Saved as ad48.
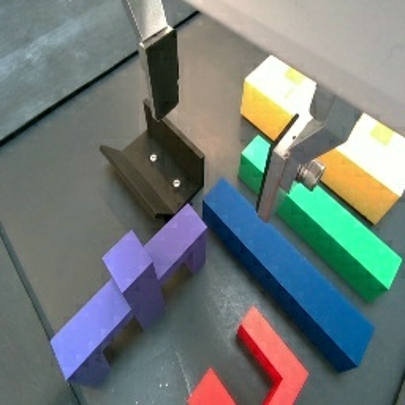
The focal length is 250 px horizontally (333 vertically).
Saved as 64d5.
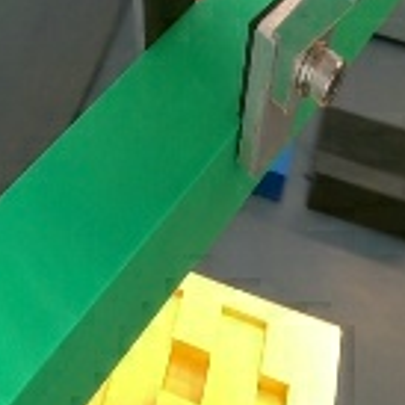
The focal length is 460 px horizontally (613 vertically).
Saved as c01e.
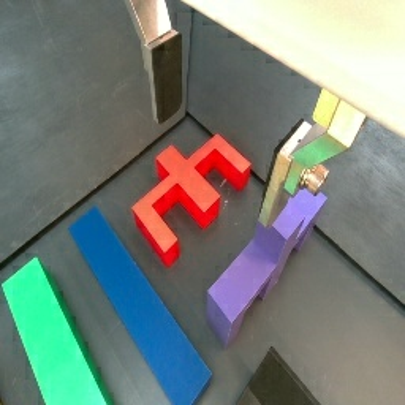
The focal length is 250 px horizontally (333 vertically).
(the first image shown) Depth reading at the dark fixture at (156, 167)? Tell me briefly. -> Roughly 14.2 inches from the viewpoint.
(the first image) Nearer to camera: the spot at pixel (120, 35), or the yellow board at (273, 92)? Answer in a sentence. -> The yellow board at (273, 92) is the nearer one.
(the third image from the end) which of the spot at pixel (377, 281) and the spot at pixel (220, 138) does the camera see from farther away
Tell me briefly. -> Farther: the spot at pixel (220, 138)
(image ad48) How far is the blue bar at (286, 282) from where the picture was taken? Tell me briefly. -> Somewhere near 10.1 inches.
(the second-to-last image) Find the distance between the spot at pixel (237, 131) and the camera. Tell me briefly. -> Around 5.8 inches.
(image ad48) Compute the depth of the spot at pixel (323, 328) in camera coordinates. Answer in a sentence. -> I'd say 9.4 inches.
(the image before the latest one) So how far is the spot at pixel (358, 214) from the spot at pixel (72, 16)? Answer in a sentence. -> I get 14.5 inches.
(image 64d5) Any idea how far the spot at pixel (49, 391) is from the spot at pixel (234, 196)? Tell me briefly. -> 3.1 inches or so.
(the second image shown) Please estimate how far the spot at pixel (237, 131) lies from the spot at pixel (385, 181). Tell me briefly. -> Close to 16.3 inches.
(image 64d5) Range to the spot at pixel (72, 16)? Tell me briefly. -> About 21.4 inches from the camera.
